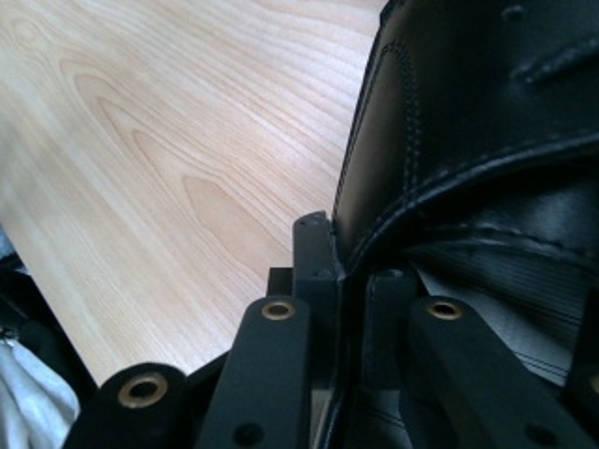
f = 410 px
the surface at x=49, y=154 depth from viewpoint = 11.9 in
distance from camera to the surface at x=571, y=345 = 5.3 in
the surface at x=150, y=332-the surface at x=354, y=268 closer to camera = the surface at x=354, y=268
